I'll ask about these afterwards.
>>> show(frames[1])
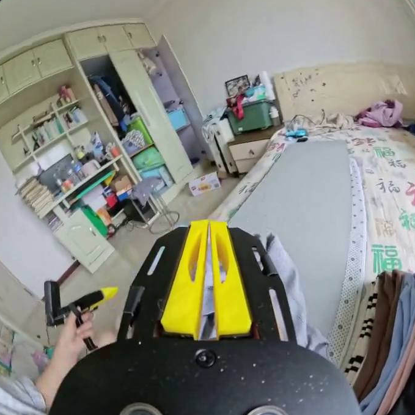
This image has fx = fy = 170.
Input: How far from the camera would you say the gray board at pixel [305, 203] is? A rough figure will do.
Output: 0.6 meters
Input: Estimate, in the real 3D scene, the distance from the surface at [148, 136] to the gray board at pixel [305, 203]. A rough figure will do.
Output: 2.3 meters
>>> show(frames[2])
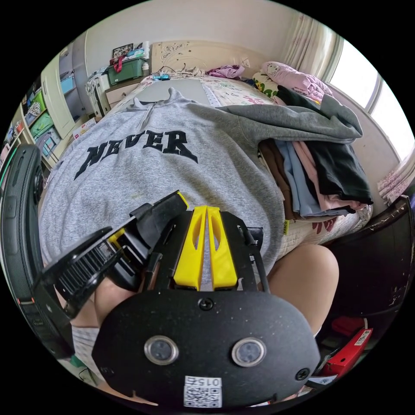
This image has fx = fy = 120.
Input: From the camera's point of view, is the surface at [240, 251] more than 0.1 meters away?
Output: no
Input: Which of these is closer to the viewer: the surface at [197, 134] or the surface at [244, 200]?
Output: the surface at [244, 200]
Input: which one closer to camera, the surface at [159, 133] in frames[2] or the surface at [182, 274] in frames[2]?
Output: the surface at [182, 274] in frames[2]
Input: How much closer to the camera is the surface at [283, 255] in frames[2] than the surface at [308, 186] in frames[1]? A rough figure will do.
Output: 0.5 meters
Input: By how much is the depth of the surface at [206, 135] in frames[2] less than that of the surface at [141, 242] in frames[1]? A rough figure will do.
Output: 1.8 meters
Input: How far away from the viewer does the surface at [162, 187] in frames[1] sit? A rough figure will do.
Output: 2.7 meters
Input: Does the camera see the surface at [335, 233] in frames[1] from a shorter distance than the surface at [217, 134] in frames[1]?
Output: yes
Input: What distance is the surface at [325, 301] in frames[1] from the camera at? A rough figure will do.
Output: 0.3 meters
